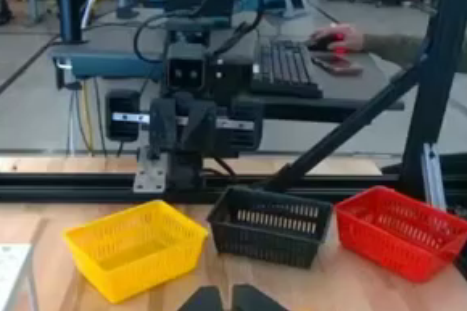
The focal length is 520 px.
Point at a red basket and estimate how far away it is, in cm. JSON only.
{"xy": [398, 245], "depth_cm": 64.7}
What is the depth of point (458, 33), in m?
0.690
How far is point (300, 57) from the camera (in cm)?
128.6
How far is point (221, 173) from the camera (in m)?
0.892
